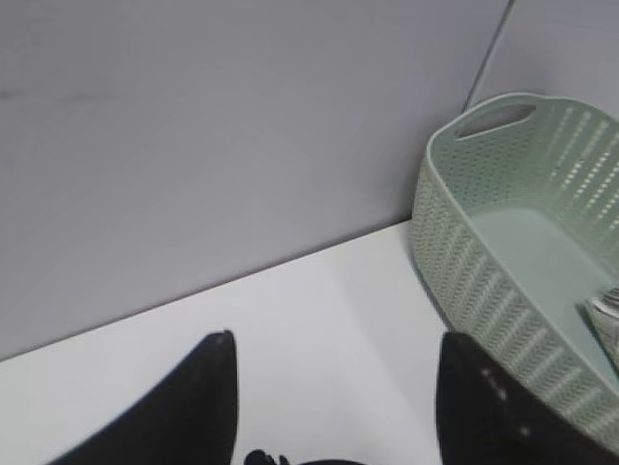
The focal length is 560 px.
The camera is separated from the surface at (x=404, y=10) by 10.3 inches.
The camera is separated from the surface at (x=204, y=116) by 9.9 inches.
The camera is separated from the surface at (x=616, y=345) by 13.3 inches.
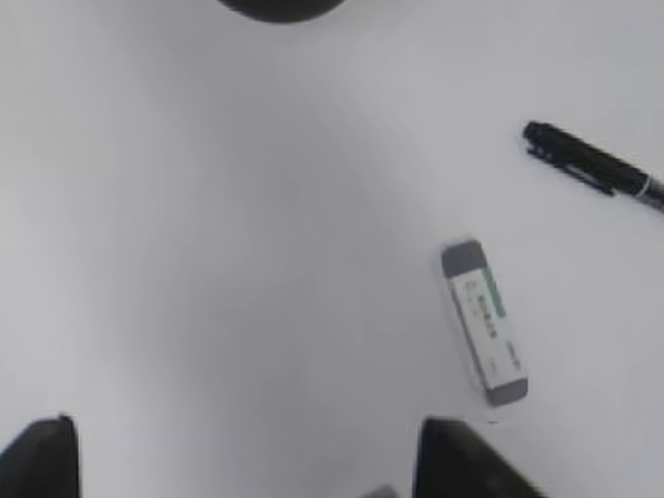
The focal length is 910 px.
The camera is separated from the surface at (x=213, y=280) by 13.9 inches.
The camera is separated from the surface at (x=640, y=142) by 15.0 inches.
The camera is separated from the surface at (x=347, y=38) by 14.4 inches.
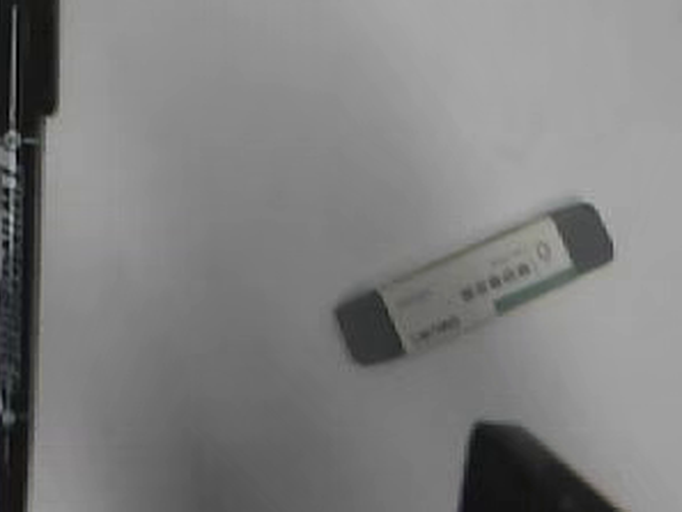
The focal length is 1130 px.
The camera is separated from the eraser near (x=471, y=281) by 10.7 inches.
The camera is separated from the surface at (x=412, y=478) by 11.0 inches.
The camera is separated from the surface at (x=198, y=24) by 10.5 inches.
